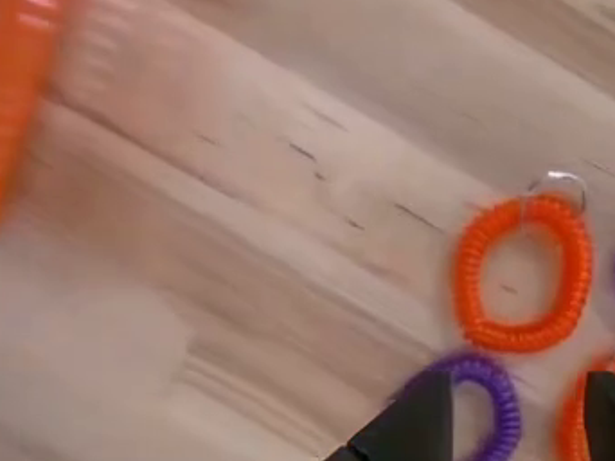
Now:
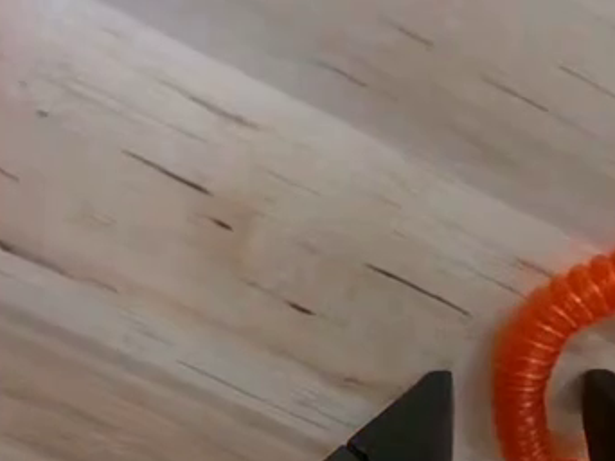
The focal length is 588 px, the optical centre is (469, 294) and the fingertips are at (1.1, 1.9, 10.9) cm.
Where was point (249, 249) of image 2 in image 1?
[332, 191]
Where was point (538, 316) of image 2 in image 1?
[475, 233]
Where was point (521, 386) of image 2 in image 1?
[466, 275]
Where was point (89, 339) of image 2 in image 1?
[238, 235]
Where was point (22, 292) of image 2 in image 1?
[208, 205]
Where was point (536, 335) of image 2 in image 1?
[474, 246]
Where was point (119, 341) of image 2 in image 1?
[254, 237]
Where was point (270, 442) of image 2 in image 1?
[329, 305]
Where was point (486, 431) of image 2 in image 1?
[447, 300]
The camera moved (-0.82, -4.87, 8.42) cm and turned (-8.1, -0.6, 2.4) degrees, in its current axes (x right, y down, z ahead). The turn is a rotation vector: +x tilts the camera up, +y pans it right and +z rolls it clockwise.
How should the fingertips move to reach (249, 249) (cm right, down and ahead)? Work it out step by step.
Match in image 1: (332, 191)
Lens distortion: small
With the camera's turn undone = (332, 191) rotated by (8.1, 0.6, -2.4) degrees = (328, 109)
Parallax in y = 109 - 249 = -140 px
Pixels from centre = 109 - 294 = -185 px
Depth = (focal length * move down - pixels from centre * move ahead) / parallax = (588 * (-4.87) - (-185) * 8.42) / (-140) = (-2863.56 - (-1557.7)) / (-140) = -1305.86 / (-140) = 9.3 cm
Right of the camera = (x - centre x) * depth / focal length = (249 - 469) * 9.3 / 588 = -3.5 cm
Down from the camera = (y - centre y) * depth / focal length = (249 - 294) * 9.3 / 588 = -0.7 cm
From the fingertips = (right, down, depth) - fingertips = (-3.5, -0.7, 9.3) - (1.1, 1.9, 10.9) = (-4.6, -2.6, -1.6) cm
Between the fingers? no
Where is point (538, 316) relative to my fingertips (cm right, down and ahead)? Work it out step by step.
Match in image 1: (475, 233)
Lens distortion: small
With the camera's turn undone = (475, 233) rotated by (8.1, 0.6, -2.4) degrees = (477, 147)
Parallax in y = 147 - 316 = -169 px
Pixels from centre = 147 - 294 = -147 px
Depth = (focal length * move down - pixels from centre * move ahead) / parallax = (588 * (-4.87) - (-147) * 8.42) / (-169) = (-2863.56 - (-1237.74)) / (-169) = -1625.82 / (-169) = 9.6 cm
Right of the camera = (x - centre x) * depth / focal length = (538 - 469) * 9.6 / 588 = 1.1 cm
Down from the camera = (y - centre y) * depth / focal length = (316 - 294) * 9.6 / 588 = 0.4 cm
From the fingertips = (right, down, depth) - fingertips = (1.1, 0.4, 9.6) - (1.1, 1.9, 10.9) = (0.0, -1.5, -1.3) cm
Between the fingers? no
